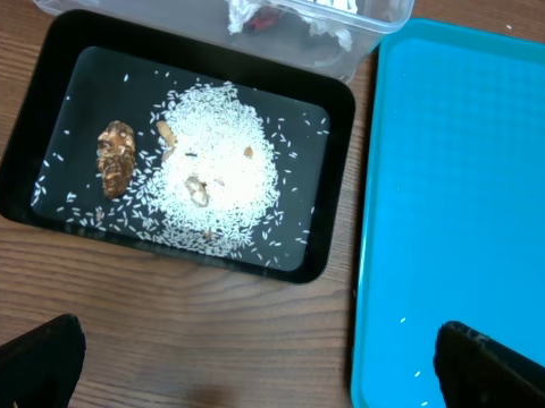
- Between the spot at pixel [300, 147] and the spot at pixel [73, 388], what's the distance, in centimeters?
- Roughly 29.5 centimeters.
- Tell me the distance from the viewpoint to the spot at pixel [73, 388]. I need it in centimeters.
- Roughly 9.0 centimeters.
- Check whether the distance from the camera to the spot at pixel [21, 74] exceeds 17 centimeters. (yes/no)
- Yes.
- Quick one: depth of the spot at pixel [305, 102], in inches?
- Roughly 14.3 inches.
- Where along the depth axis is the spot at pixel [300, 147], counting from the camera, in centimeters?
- Roughly 35.7 centimeters.
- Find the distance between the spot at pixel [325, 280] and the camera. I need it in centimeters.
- Roughly 34.5 centimeters.
